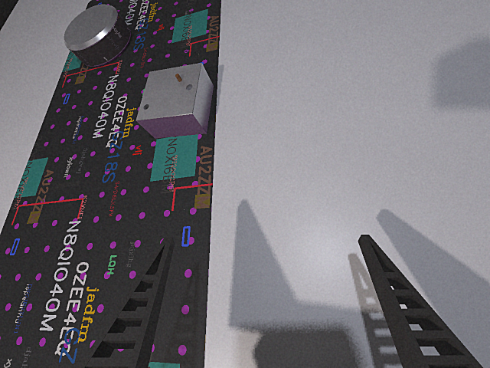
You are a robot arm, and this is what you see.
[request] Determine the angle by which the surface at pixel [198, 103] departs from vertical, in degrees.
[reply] 1 deg
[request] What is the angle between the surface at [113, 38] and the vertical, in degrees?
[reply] 0 deg
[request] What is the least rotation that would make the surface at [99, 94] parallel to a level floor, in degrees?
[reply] 0 deg
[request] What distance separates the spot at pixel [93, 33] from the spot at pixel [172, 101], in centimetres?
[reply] 19.2 cm
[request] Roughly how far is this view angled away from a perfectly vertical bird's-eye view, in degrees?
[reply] 27 deg
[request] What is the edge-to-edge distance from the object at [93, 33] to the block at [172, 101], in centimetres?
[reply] 11.9 cm
